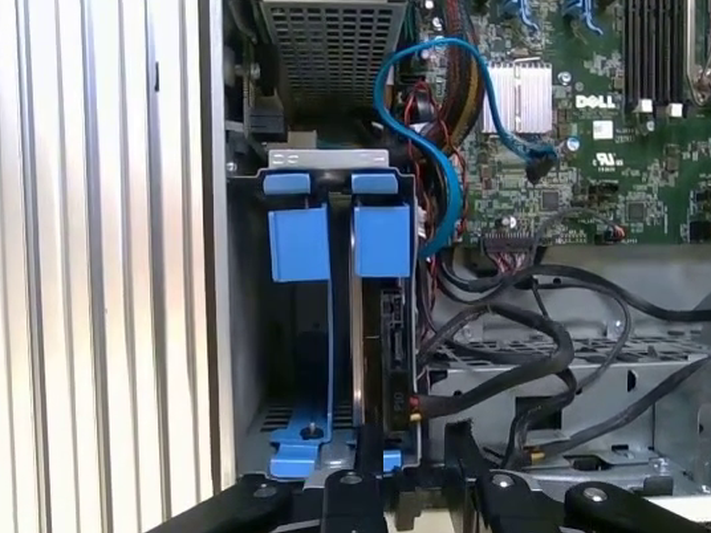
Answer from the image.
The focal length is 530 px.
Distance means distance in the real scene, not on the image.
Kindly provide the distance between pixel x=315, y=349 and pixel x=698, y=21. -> It comes to 32.7 cm.
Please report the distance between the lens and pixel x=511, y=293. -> Approximately 34.1 cm.
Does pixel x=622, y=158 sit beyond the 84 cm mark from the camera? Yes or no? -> no
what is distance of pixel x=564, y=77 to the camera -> I'd say 33.3 cm.
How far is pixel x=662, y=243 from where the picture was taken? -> The camera is 34.2 cm from pixel x=662, y=243.
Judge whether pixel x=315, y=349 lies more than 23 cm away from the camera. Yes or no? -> yes
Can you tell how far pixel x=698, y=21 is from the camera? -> Depth: 33.7 cm.
